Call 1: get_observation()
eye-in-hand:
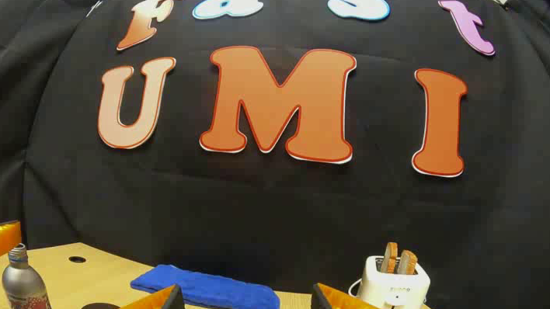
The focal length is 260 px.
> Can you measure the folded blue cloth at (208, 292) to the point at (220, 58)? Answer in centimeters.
~68.6 centimetres
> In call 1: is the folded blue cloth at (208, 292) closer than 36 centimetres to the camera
No
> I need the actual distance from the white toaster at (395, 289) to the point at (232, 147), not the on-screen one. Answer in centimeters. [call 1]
~50.2 centimetres
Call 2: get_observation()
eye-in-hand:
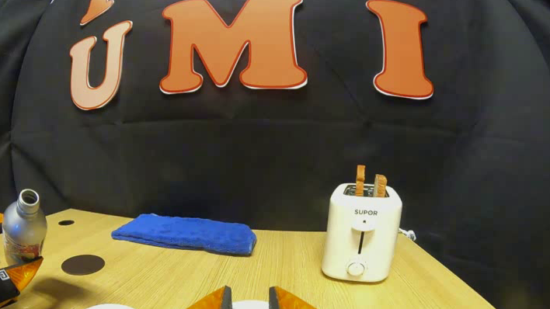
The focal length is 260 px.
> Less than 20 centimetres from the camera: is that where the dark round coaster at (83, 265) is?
No
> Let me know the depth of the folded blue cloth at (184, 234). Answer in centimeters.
~52.5 centimetres
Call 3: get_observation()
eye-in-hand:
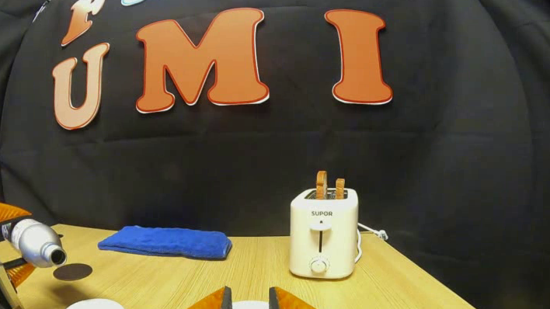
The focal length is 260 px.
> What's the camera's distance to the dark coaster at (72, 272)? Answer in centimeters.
~35.2 centimetres
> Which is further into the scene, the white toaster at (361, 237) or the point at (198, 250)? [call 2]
The point at (198, 250)
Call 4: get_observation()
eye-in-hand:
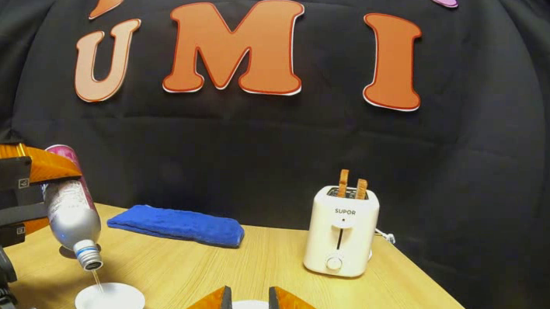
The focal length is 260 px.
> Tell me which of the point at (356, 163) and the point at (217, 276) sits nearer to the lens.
The point at (217, 276)
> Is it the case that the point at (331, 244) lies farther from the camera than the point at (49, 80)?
No
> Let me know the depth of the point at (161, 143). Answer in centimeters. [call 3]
~63.5 centimetres
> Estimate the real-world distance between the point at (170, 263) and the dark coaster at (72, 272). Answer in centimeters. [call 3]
~24.5 centimetres
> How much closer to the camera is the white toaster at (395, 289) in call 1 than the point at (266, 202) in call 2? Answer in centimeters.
30.2 centimetres
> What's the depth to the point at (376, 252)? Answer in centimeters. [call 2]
~34.7 centimetres
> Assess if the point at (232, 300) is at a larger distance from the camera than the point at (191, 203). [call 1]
No
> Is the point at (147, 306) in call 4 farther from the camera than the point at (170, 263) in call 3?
No
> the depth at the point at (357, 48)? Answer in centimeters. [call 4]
~55.7 centimetres
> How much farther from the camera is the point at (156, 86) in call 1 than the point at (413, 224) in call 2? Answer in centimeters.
10.3 centimetres
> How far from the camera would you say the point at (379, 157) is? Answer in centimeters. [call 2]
~55.5 centimetres
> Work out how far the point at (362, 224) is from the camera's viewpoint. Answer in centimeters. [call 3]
~62.4 centimetres
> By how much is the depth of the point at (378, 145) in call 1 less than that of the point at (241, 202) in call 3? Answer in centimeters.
9.3 centimetres
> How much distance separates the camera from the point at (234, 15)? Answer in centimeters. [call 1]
~67.1 centimetres
